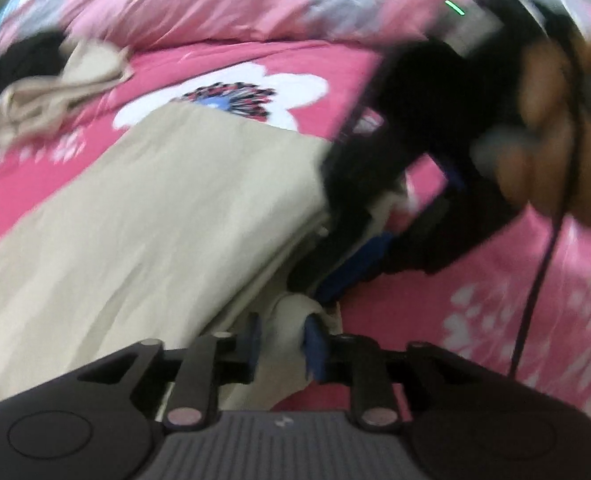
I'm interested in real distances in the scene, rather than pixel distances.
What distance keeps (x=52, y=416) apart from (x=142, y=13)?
56.6cm

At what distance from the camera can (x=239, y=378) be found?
0.301 ft

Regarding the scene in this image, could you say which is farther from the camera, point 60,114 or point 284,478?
point 60,114

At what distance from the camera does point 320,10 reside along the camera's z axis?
15.52 inches

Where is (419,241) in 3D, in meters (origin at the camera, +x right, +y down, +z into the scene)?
(0.062, 0.001, 0.156)

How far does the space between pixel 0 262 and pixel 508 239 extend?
15.75 inches

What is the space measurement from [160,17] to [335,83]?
12.40 inches

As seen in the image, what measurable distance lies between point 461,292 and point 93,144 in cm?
37.5

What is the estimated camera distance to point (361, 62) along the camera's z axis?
1.318ft

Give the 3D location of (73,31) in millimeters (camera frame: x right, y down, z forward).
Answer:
(-396, -379, 403)

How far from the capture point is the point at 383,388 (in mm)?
72

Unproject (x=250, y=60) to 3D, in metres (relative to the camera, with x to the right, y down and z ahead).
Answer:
(-0.062, -0.252, 0.412)

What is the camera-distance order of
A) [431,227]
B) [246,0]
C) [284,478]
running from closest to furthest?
[284,478] → [431,227] → [246,0]

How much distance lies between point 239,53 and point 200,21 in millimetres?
105

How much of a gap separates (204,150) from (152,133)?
64mm

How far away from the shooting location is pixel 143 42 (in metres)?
0.441

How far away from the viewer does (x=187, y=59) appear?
0.391m

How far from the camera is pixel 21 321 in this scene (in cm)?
15.6

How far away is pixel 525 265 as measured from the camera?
0.208 m

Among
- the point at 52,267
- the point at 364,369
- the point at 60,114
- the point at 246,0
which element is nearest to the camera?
the point at 364,369

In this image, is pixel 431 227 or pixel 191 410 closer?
pixel 191 410

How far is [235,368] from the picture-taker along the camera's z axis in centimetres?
9.1

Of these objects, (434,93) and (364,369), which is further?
(434,93)
